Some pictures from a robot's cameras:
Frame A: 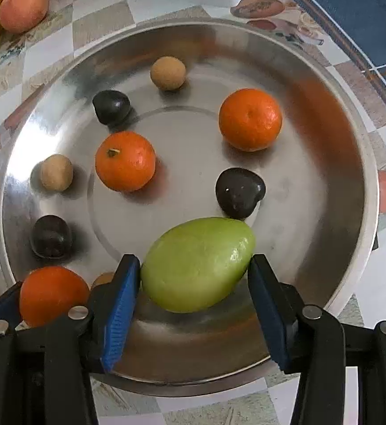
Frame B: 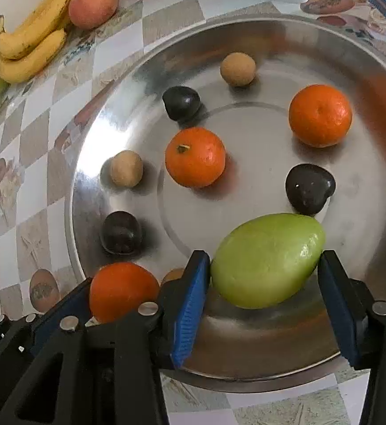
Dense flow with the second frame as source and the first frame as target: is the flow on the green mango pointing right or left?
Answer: Left.
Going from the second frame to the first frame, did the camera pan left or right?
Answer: Right.
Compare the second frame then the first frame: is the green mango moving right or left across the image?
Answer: Left.
